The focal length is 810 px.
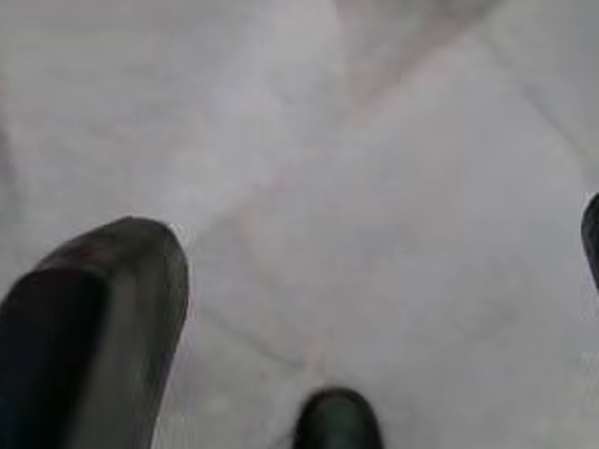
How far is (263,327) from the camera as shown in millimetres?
669

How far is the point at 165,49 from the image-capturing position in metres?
0.674

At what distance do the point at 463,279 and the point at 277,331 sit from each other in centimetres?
15.5

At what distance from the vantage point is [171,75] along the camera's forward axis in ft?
2.208

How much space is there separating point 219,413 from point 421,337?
17.5 centimetres

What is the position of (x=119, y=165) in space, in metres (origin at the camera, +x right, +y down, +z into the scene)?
(-0.152, -0.050, 0.673)

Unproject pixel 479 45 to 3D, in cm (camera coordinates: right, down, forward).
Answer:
(14.5, -14.6, 66.5)

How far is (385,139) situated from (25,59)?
31.5 cm

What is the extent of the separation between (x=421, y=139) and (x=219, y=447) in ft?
0.983

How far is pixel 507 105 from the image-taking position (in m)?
0.663

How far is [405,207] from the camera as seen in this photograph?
0.664 metres

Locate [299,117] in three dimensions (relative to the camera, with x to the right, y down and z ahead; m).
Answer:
(-0.002, -0.089, 0.668)

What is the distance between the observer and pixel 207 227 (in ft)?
2.198

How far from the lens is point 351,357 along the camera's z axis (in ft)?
2.185

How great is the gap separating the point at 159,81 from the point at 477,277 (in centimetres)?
30.6

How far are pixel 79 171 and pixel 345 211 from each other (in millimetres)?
224

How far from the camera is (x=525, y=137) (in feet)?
2.173

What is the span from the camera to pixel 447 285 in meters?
0.662
